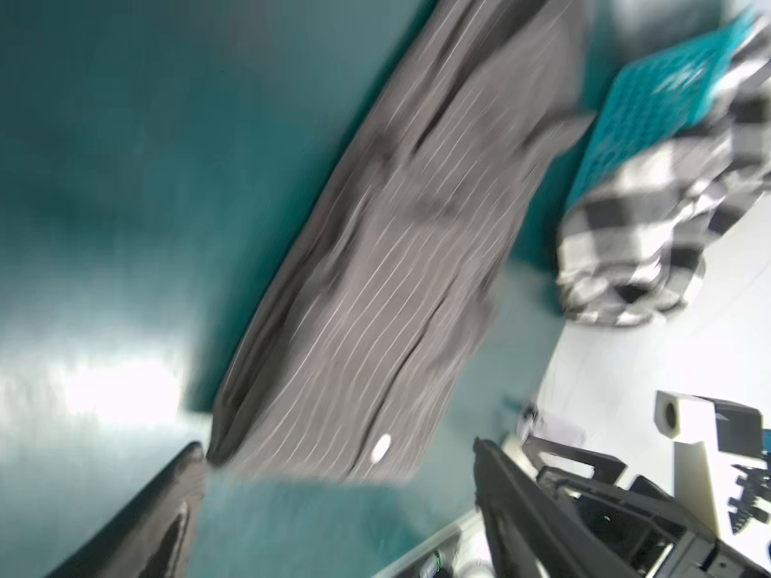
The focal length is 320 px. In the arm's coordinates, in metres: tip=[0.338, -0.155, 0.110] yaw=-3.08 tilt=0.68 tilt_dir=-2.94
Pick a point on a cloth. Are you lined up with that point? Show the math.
Cloth: at (638, 231)
Where the gripper would land, going straight down: (212, 326)
Offset right in the image ~ 0.411 m
Offset up in the image ~ 0.002 m
Image right, in the arm's axes = (cos(yaw), sin(yaw)) = (cos(-3.08), sin(-3.08)) = (-0.998, -0.062)
Image up, in the arm's axes = (-sin(yaw), cos(yaw)) = (0.062, -0.998)
Move = offset right * image right + offset up * image up = 0.411 * (-0.998, -0.062) + 0.002 * (0.062, -0.998) = (-0.410, -0.027) m
New position = tip + move = (0.338, -0.155) + (-0.410, -0.027) = (-0.072, -0.182) m
Distance to move = sqrt((-0.410)**2 + (-0.027)**2) = 0.411 m
Lined up (within 0.02 m)? 0.411 >= 0.02, so no
